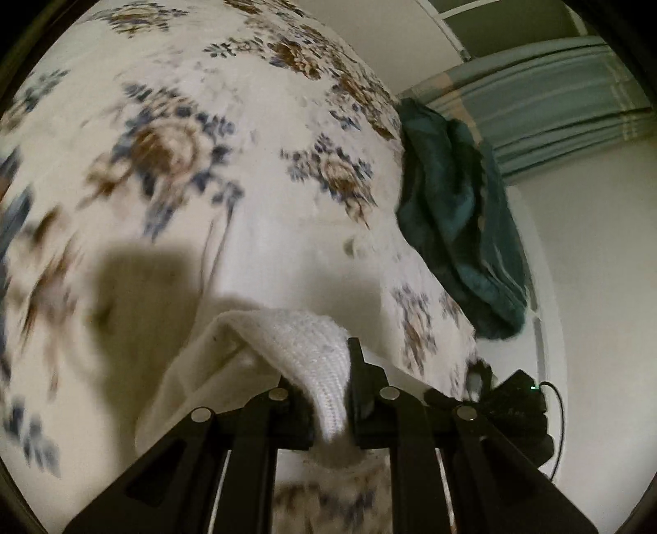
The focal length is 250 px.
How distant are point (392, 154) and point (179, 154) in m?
0.61

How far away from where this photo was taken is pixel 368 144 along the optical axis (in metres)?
0.57

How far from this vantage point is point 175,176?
0.666 ft

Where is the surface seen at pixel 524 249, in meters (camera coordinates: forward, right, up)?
(1.080, 1.069, 0.138)

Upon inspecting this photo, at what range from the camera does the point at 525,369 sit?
81.5cm

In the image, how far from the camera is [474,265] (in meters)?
0.61

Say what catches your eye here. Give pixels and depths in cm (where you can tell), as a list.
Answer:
- dark green cloth (456, 214): 52.5 cm
- flowered bedspread (197, 156): 22.6 cm
- white knitted garment (311, 349)

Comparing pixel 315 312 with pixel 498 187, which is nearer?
pixel 315 312

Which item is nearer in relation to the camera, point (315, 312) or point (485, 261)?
point (315, 312)

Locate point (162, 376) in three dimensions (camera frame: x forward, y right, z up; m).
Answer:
(0.156, -0.136, -0.083)

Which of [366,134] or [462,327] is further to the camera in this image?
[462,327]

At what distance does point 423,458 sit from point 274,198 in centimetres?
30.7

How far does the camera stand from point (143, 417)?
127 mm

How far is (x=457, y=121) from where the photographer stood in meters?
0.76

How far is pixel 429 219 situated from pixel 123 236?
1.926 feet

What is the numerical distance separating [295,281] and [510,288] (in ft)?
2.62

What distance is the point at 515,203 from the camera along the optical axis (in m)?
1.23

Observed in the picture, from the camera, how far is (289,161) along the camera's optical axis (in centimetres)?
34.1
